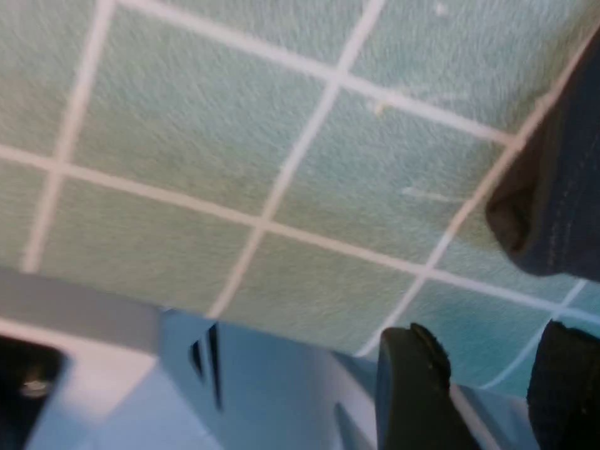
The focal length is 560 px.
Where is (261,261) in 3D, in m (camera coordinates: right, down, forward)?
(-0.010, 0.009, 0.143)

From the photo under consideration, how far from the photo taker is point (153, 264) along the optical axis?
138 millimetres

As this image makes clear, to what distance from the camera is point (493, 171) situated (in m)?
0.140

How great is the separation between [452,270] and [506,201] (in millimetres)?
25

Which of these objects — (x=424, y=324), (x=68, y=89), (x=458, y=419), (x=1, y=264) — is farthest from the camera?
(x=424, y=324)

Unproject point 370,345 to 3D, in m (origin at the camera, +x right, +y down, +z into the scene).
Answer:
(0.021, 0.036, 0.169)

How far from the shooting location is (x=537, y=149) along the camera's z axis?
0.137 metres

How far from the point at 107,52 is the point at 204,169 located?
0.032 meters

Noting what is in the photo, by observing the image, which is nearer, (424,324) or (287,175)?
(287,175)

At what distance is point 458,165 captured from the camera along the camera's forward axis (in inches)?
5.41

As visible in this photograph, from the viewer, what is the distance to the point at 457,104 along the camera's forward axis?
12.8 centimetres

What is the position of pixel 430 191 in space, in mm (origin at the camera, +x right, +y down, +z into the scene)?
(32, -8, 140)

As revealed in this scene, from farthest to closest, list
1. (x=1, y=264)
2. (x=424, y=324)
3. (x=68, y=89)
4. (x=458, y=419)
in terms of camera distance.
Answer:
(x=424, y=324)
(x=1, y=264)
(x=68, y=89)
(x=458, y=419)

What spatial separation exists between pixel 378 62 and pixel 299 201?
36mm

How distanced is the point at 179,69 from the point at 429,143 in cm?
5.8

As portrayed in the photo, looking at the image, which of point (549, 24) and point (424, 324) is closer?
point (549, 24)

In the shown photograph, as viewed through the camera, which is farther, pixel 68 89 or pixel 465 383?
pixel 465 383

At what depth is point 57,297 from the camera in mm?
138

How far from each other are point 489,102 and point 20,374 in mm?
140

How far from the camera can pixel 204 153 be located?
0.406 ft

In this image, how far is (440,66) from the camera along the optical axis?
0.122 m

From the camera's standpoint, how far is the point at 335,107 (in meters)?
0.123

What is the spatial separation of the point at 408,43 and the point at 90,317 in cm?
10.1
